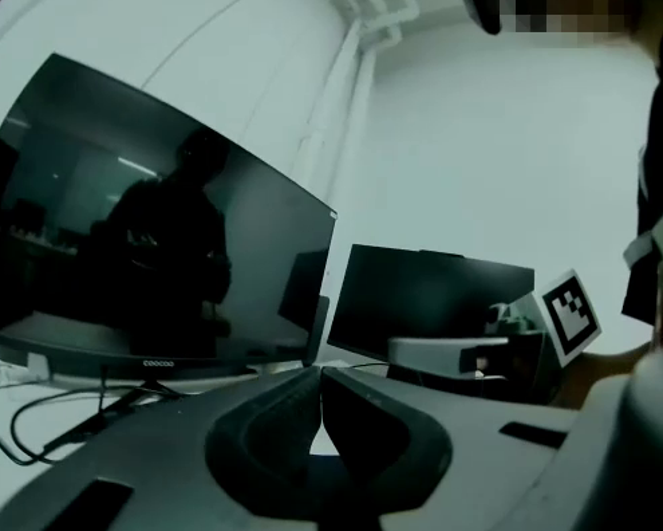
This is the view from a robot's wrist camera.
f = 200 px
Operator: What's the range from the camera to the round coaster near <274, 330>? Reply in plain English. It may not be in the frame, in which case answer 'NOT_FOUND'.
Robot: NOT_FOUND
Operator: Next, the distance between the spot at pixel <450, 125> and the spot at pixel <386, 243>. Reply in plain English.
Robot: That's roughly 0.71 m.
